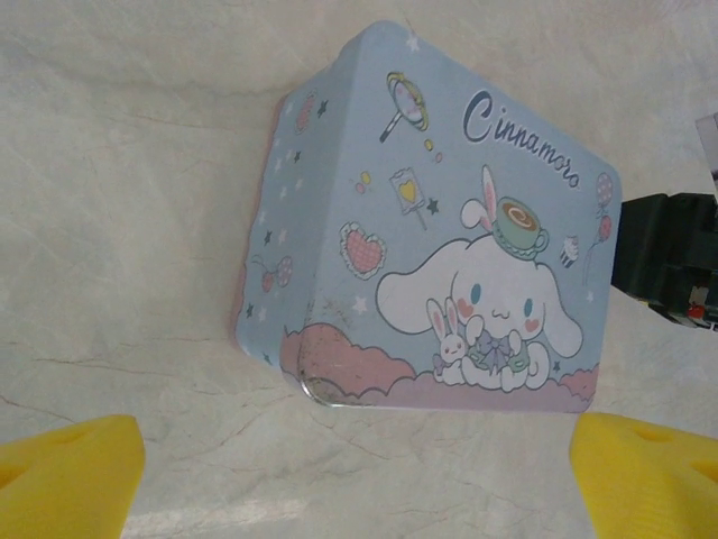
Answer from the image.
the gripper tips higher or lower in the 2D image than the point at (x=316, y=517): higher
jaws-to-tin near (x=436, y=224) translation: 0.030 m right / 0.017 m up / 0.083 m forward
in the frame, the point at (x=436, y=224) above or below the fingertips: above
